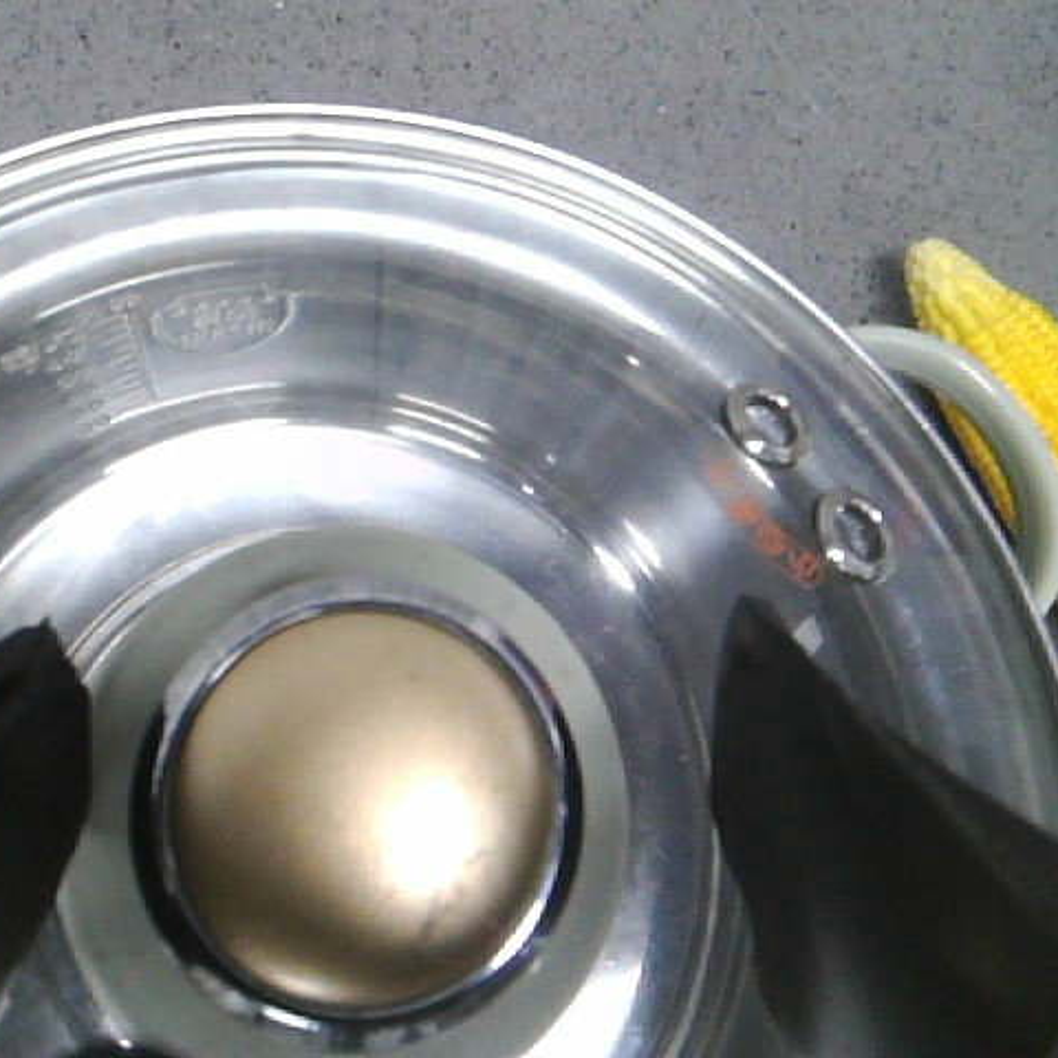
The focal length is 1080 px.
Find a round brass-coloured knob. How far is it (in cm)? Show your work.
Pixel: (366, 794)
Edges: (347, 1015), (381, 608)
Span in pixels = sqrt((381 - 347)^2 + (1015 - 608)^2) = 408 px
Physical span: about 3.9 cm
Depth = focal length * physical span / span in pixels = 1080 * 3.9 / 408 = 10.3 cm
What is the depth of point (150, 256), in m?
0.195
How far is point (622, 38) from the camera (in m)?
0.388
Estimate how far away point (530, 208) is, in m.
0.200
